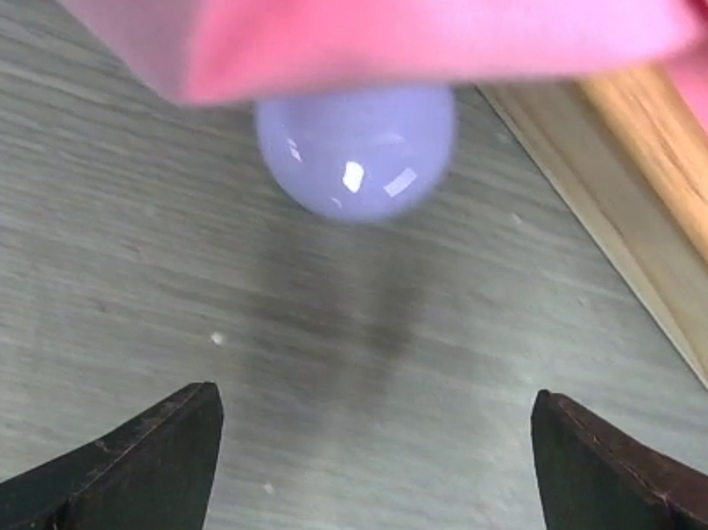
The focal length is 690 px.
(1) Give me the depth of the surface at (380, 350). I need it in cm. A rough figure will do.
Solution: ~19 centimeters.
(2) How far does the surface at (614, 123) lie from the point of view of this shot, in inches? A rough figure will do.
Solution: ~6 inches.
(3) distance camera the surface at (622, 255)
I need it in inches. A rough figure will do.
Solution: ~7 inches.
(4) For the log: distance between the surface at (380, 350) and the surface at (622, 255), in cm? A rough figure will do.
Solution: ~7 centimeters.
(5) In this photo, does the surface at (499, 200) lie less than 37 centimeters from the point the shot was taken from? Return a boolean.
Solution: True
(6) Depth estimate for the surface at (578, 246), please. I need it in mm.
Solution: ~195 millimeters.
